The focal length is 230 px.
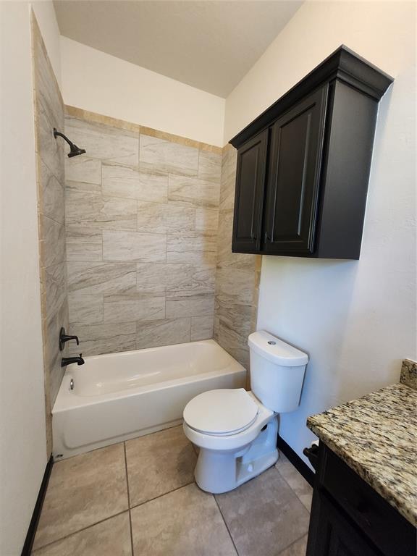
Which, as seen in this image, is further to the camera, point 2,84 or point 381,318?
point 381,318

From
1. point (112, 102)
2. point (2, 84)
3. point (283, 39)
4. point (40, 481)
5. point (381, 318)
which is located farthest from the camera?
point (112, 102)

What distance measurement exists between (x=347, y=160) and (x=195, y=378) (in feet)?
5.39

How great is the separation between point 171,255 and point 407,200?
1739 mm

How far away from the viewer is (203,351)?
7.70 feet

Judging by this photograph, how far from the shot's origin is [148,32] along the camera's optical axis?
1557 mm

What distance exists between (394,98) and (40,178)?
5.40 feet

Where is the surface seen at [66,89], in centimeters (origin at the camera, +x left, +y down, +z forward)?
(106, -142, 170)

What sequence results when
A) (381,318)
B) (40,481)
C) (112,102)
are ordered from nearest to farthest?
(381,318) < (40,481) < (112,102)

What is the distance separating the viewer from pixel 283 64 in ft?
4.90

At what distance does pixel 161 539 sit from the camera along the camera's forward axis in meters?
1.03

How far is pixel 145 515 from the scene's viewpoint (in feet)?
3.69

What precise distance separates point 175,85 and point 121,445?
2910mm

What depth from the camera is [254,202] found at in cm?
136

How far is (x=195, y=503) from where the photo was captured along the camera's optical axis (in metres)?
1.19

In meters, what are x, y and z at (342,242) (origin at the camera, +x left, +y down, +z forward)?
(-0.60, -0.16, 1.01)

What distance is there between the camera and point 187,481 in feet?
4.29

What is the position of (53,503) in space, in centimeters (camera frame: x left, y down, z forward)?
(80, 116, 116)

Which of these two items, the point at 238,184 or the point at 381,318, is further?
the point at 238,184

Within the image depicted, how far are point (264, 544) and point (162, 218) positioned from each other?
2187 millimetres

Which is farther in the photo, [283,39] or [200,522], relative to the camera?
[283,39]

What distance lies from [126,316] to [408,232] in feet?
6.70

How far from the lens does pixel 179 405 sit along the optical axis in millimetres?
1689
